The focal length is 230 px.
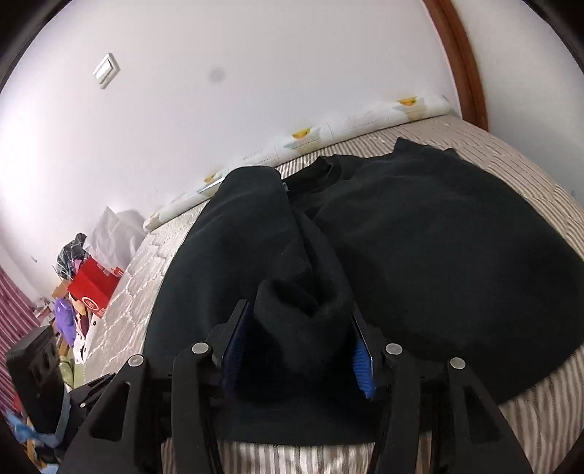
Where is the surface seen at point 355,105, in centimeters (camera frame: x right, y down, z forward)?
(13.4, -31.1, 41.9)

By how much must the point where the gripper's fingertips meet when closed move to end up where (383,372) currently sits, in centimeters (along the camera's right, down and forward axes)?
(2.9, 0.6, -6.6)

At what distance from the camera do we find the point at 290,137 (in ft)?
1.503

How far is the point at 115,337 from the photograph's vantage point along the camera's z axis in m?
0.302

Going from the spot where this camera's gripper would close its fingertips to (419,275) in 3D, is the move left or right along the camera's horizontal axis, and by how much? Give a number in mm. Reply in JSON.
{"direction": "right", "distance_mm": 82}

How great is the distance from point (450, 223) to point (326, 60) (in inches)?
17.21

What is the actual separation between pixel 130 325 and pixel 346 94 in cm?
63.3

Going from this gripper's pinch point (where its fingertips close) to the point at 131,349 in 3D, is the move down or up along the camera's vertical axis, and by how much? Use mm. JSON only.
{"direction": "down", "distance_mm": 130}

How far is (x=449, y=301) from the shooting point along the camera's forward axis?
11.4cm

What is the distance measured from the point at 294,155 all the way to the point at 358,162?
0.213 meters

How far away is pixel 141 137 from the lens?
446 mm

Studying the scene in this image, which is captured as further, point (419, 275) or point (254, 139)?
point (254, 139)

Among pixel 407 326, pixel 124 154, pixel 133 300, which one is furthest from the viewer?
pixel 124 154

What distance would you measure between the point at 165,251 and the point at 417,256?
1.536 ft

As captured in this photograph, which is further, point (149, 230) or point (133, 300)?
point (149, 230)

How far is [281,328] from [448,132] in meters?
0.443

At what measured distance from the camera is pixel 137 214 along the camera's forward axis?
0.582m

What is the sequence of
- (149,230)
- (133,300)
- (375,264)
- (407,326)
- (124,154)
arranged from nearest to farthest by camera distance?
(407,326) < (375,264) < (133,300) < (124,154) < (149,230)

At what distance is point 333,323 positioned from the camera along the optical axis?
9.7 cm

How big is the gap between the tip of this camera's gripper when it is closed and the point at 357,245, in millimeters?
72

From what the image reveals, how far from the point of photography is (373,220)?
0.182m

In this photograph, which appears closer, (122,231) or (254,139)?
(254,139)

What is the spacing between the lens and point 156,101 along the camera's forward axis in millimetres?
393

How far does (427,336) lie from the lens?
108 millimetres

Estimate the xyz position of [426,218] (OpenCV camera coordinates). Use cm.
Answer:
(10.5, -2.2, 15.9)

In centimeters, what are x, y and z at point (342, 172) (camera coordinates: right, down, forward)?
(5.9, -9.1, 26.9)

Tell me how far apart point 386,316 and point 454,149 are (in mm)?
314
